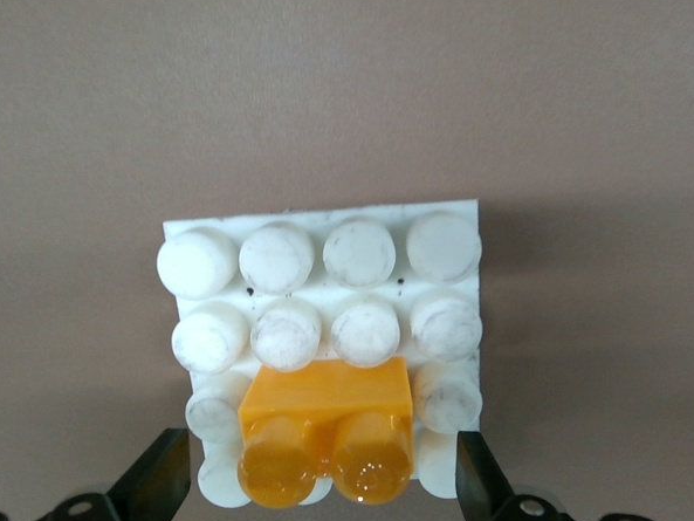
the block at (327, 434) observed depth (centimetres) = 16.2
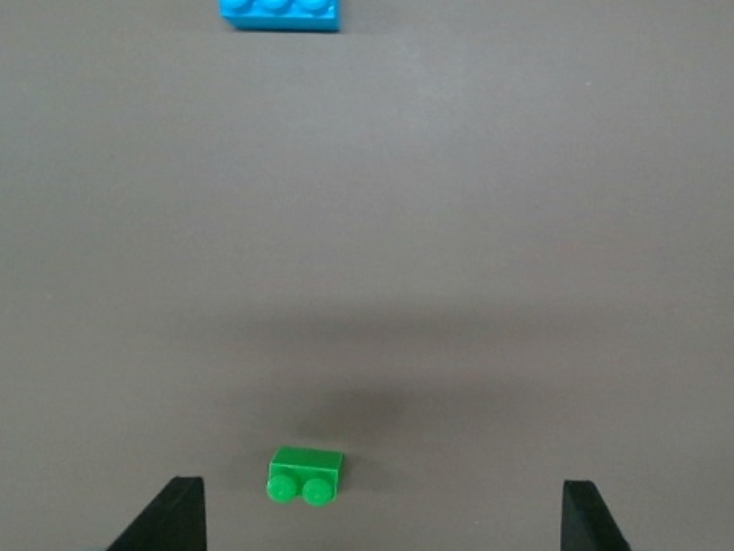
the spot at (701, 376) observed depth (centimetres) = 56.0
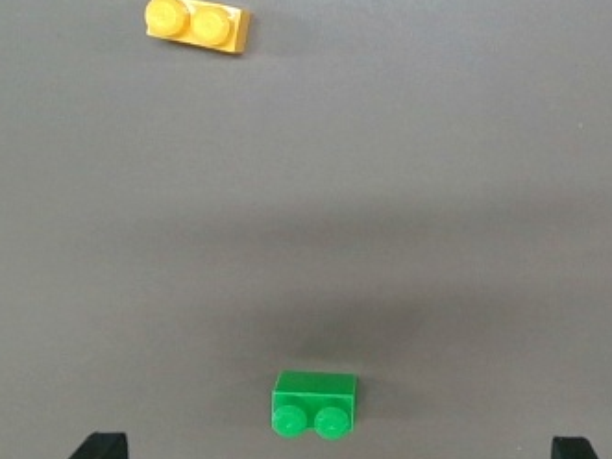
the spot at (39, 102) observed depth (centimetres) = 56.5
